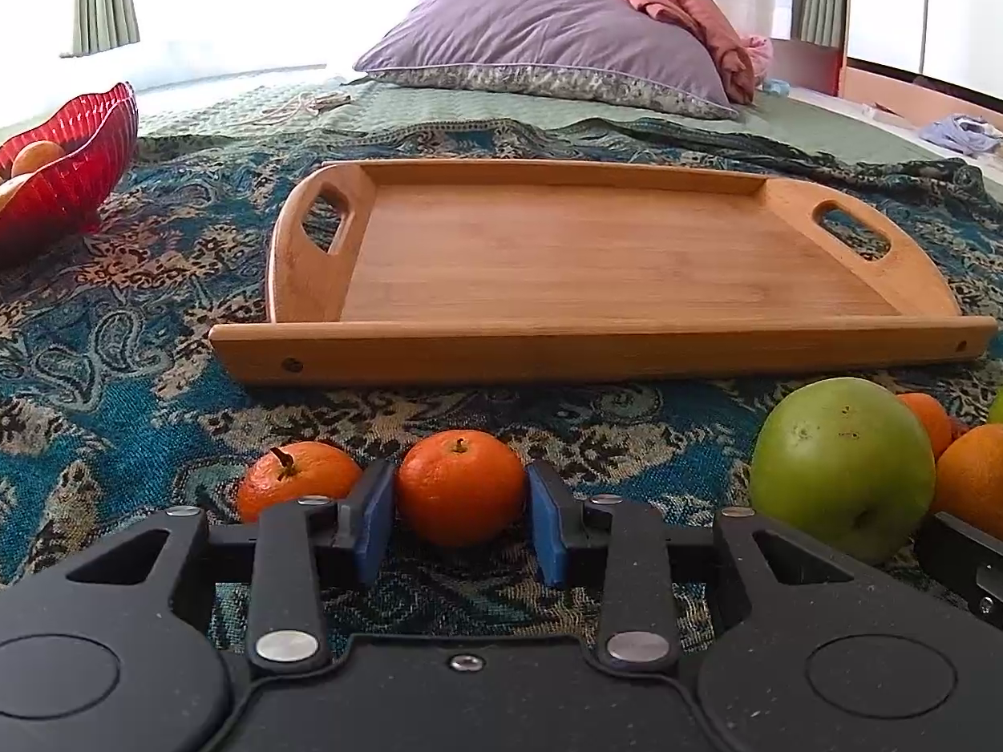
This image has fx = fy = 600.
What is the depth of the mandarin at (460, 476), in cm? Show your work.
Physical size: about 2.9 cm
Endpoints: (460, 429), (460, 547)
Size in pixels = 547 - 429 = 118 px
Distance = focal length * physical size / size in pixels = 600 * 2.9 / 118 = 14.7 cm
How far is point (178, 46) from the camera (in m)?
1.51
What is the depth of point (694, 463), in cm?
18.3
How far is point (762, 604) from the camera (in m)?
0.06
